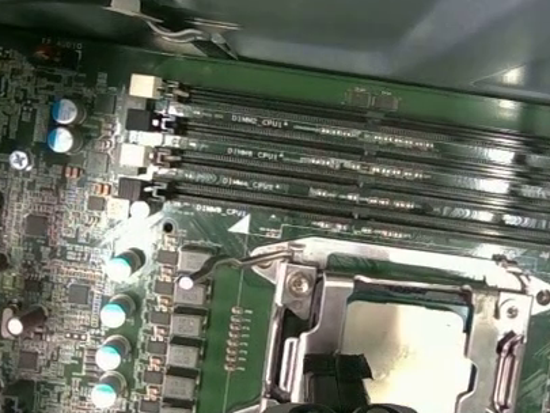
The cpu near x=413, y=340 sits 17 cm from the camera.
The depth of pixel x=33, y=344 is 19 cm.
Pixel x=65, y=260 sits 18 cm from the camera.
Pixel x=435, y=239 appears at a camera distance of 18 cm.
Comparing pixel x=495, y=44 with pixel x=116, y=122, the object at greater depth is pixel x=116, y=122.
